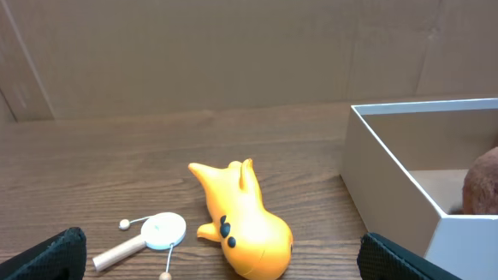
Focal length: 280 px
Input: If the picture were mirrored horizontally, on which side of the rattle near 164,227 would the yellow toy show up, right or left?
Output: left
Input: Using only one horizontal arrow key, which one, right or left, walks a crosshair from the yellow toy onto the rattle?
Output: left
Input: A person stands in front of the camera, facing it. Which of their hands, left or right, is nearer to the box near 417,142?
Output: left
